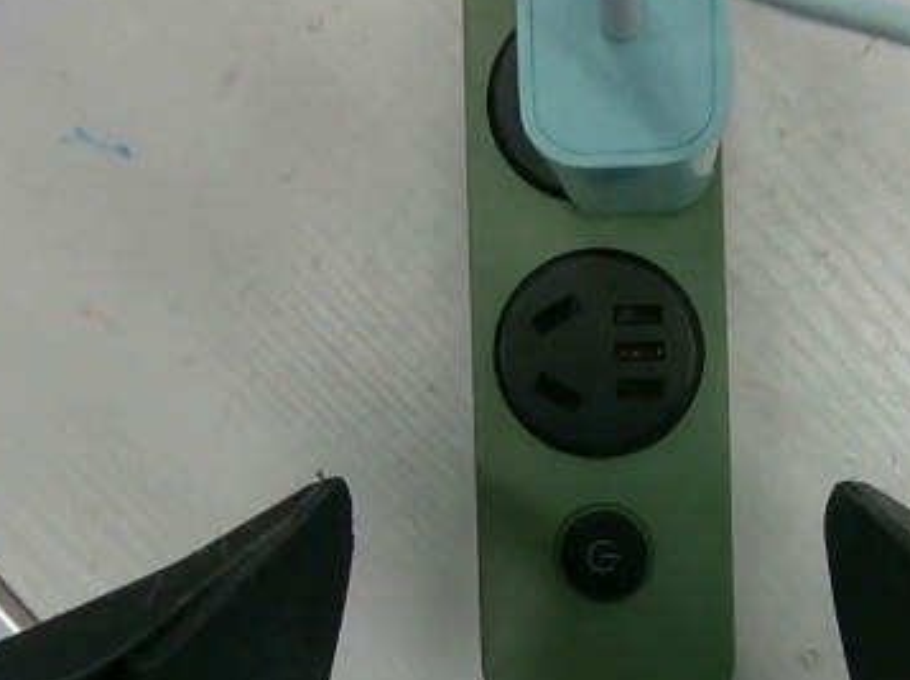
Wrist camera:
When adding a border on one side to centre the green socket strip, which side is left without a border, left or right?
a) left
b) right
a) left
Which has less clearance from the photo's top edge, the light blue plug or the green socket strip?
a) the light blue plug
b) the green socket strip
a) the light blue plug
